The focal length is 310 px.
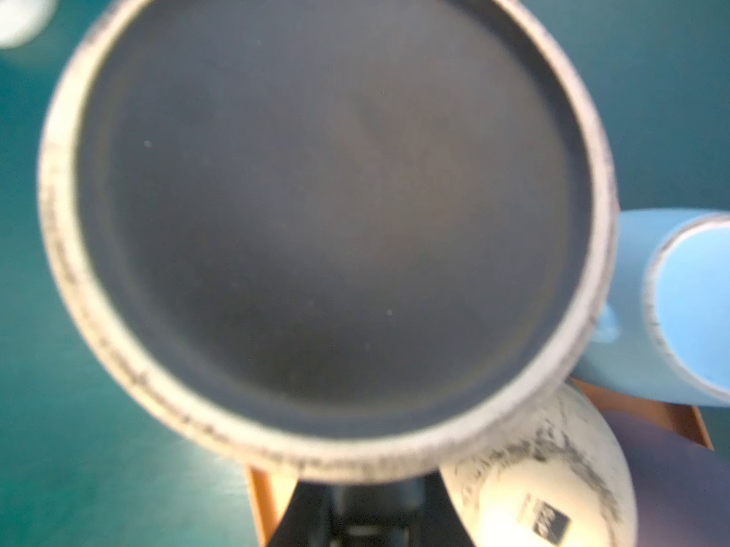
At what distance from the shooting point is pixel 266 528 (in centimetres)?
20.0

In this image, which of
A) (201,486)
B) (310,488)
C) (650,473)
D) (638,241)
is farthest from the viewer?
(201,486)

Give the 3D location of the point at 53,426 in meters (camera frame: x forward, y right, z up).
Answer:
(0.215, -0.220, -0.101)

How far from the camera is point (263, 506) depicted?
20.2cm

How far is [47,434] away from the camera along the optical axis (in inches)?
8.48

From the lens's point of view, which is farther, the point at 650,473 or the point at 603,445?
the point at 650,473

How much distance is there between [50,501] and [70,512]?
1.6cm

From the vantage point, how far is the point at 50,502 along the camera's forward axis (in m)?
0.214

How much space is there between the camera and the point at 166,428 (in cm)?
21.3

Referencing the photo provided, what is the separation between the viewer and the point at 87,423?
215 millimetres

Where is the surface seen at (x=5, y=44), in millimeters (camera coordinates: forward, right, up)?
(226, -297, 177)

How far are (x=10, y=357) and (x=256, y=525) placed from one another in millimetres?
211

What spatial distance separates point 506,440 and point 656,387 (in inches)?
2.15

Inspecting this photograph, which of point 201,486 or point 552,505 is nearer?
point 552,505

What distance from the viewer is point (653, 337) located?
0.106 meters

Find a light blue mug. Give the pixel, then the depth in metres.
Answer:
(711, 308), 0.107 metres

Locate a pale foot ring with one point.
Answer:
[326, 222]

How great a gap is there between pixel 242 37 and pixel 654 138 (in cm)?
27.7

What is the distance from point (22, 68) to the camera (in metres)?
0.226
